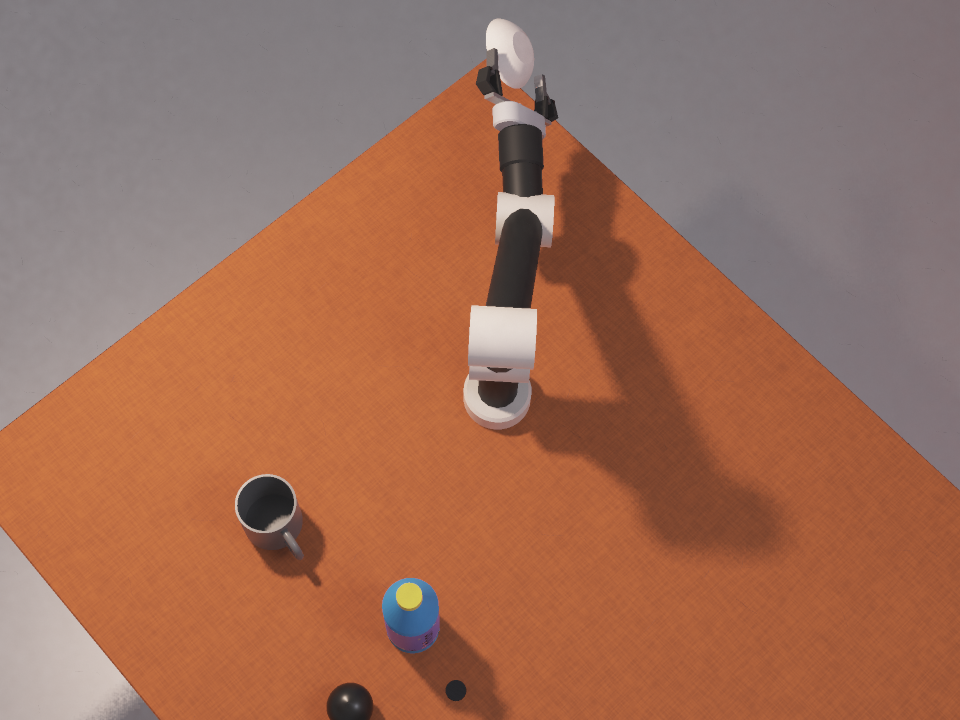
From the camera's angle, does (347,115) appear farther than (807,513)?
Yes

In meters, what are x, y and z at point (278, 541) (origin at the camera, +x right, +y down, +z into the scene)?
(-0.253, 0.228, 1.789)

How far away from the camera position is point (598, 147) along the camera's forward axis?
10.233 ft

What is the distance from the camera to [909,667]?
5.819 ft

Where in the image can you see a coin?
(456, 690)

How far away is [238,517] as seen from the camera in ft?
5.753

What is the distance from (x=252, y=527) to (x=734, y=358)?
0.682m

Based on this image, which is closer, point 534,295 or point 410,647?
point 410,647

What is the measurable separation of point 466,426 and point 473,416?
0.021 meters

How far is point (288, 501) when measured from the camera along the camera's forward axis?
6.036 ft

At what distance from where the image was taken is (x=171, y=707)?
174.0 cm

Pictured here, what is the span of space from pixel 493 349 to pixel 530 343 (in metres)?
0.042

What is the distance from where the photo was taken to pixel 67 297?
2.957 metres

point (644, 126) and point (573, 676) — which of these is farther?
point (644, 126)

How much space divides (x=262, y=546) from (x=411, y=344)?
34.0cm

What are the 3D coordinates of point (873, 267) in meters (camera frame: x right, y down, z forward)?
(0.834, -0.196, 3.015)

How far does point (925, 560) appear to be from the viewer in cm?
182.7

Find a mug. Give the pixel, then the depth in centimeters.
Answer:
(270, 513), 183.3 centimeters

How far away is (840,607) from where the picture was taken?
1802 millimetres
